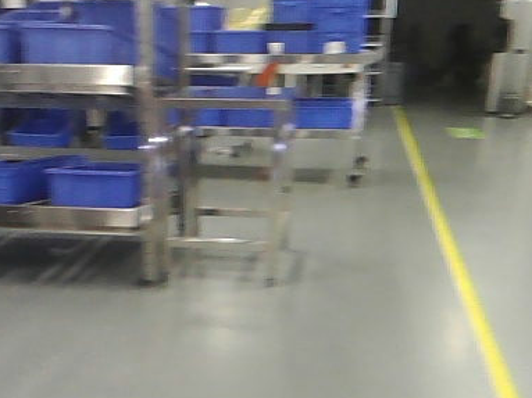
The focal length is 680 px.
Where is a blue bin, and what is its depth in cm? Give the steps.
Location: (104, 183)
Endpoints: (49, 185), (140, 185)
Apparent size = 140 - 49 = 91 px
Physical size ~ 37.3 cm
Distance = focal length * physical size / apparent size = 680 * 37.3 / 91 = 278.7 cm
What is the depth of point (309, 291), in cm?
286.4
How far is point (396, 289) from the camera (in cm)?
288.2
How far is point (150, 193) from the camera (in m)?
2.823
